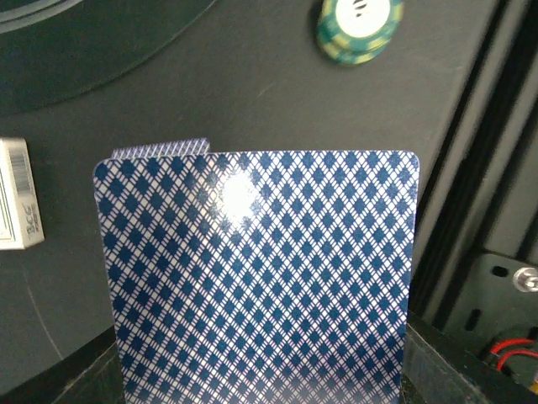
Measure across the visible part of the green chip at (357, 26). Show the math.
True span ≈ 3.9 cm
Endpoints: (323, 26), (397, 26)
Apparent span = 397 − 323 = 74 px
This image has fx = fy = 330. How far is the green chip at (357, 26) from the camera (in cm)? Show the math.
Distance = focal length × true span / apparent span = 330 × 3.9 / 74 = 17.4 cm
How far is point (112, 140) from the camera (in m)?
0.202
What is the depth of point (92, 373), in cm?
5.7
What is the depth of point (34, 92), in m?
0.197
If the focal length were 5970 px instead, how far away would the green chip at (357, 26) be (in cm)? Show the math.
Distance = focal length × true span / apparent span = 5970 × 3.9 / 74 = 314.6 cm
